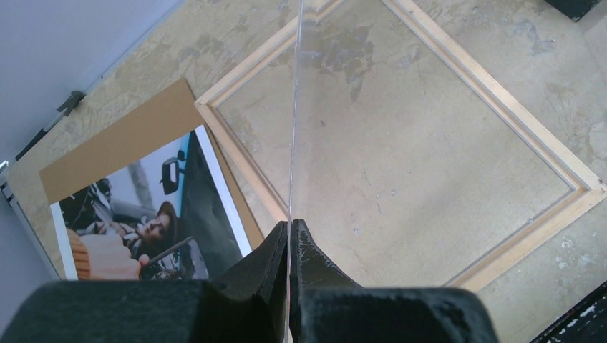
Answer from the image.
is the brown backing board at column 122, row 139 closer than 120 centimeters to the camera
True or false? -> true
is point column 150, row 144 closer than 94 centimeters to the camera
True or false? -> true
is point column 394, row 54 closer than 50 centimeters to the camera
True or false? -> true
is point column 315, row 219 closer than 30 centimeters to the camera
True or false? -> false
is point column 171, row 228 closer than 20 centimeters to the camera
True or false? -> false
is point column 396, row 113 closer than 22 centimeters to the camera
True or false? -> false
